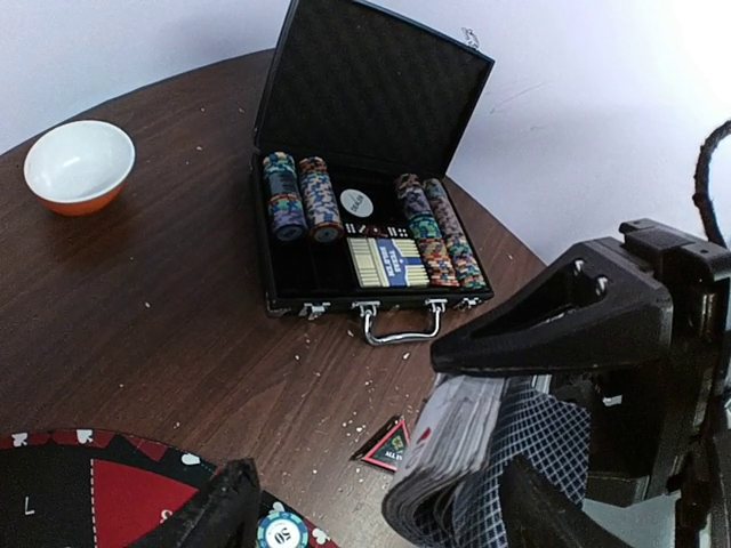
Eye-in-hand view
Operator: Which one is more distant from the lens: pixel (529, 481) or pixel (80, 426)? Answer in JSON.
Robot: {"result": "pixel (80, 426)"}
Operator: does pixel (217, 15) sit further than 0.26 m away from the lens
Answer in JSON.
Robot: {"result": true}
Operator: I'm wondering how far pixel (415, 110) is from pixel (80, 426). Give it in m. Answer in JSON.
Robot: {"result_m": 0.52}
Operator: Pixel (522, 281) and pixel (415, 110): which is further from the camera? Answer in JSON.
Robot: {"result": "pixel (522, 281)"}
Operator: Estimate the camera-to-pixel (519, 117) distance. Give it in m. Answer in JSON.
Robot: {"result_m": 0.59}
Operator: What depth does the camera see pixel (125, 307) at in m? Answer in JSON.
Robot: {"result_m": 0.30}
